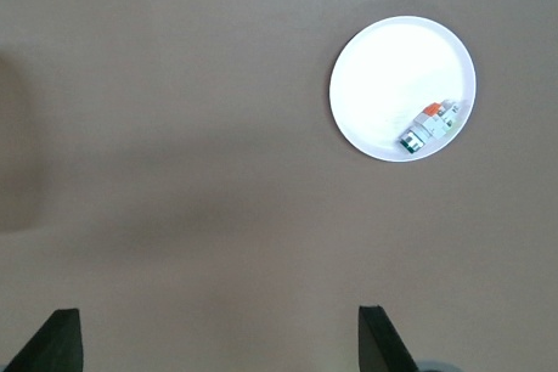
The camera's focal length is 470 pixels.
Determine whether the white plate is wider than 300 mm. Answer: No.
